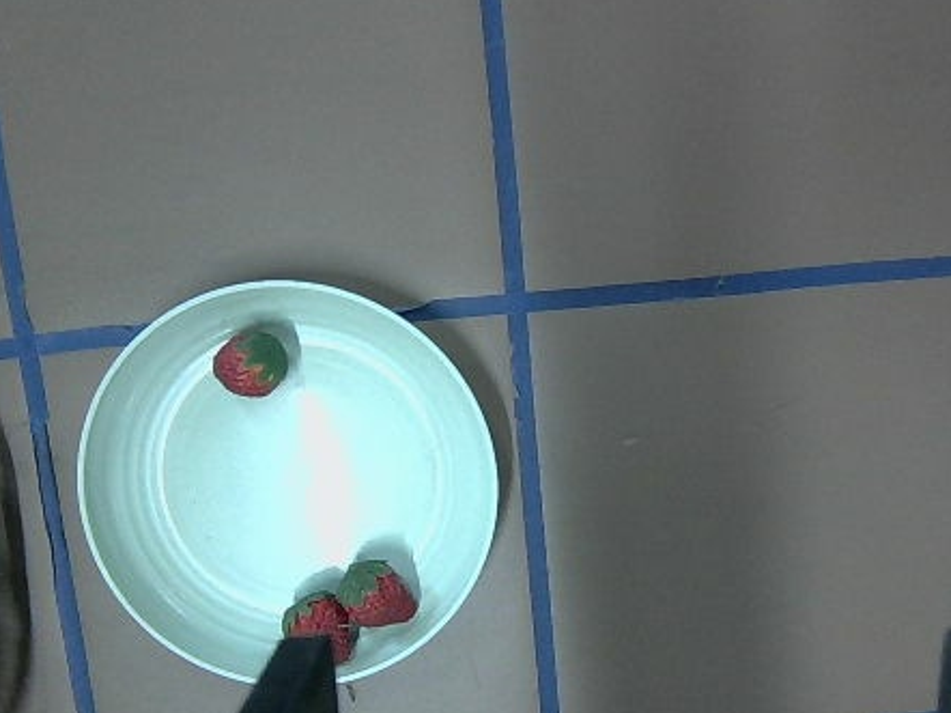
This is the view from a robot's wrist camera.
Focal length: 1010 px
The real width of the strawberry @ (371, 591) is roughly 2.8 cm.
